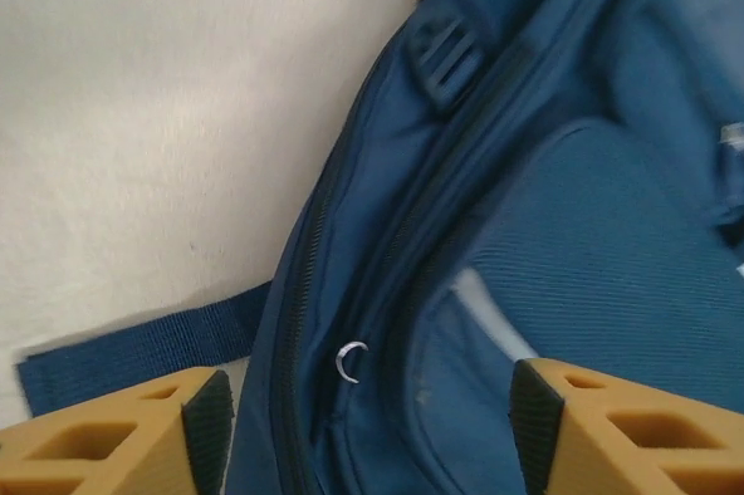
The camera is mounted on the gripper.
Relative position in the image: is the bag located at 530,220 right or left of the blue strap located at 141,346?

Right

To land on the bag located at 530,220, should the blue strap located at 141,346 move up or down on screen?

Up

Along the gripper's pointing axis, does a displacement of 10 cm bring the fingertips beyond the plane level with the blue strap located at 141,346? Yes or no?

Yes

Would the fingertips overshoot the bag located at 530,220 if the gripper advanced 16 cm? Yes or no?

Yes

